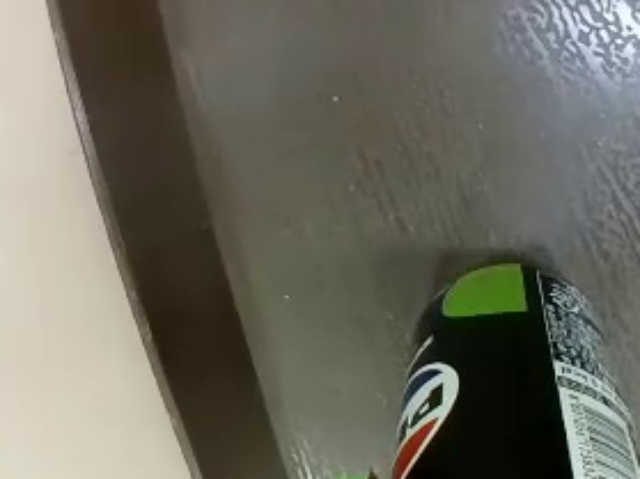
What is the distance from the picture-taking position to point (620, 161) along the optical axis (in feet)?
0.672

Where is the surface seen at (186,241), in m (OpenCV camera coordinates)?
(-0.036, 0.001, 0.222)

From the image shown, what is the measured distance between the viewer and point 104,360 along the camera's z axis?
0.248 m

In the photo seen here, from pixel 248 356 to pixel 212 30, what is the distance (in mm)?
92

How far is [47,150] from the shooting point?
0.228 metres

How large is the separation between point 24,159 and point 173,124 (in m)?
0.049

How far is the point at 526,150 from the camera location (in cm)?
20.8

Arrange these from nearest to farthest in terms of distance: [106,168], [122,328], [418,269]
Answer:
[106,168] → [418,269] → [122,328]

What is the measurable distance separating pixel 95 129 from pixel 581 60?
0.121 m

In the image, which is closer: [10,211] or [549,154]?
[549,154]

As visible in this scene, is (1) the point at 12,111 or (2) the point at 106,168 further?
(1) the point at 12,111

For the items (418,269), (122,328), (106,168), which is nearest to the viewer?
(106,168)

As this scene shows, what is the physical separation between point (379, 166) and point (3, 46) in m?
0.111

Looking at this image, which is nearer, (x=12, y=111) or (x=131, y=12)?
(x=131, y=12)

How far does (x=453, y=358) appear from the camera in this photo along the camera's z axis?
163 mm

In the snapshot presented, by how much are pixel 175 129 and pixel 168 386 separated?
6.7 cm

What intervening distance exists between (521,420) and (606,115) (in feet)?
0.329

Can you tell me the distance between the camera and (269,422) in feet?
0.805

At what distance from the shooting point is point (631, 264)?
0.214 m

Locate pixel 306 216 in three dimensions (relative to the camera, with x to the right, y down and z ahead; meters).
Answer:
(-0.004, -0.006, 0.222)

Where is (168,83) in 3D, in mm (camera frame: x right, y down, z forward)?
(-40, -40, 213)

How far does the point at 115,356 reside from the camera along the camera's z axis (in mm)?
247

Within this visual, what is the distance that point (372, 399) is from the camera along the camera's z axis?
23.9cm
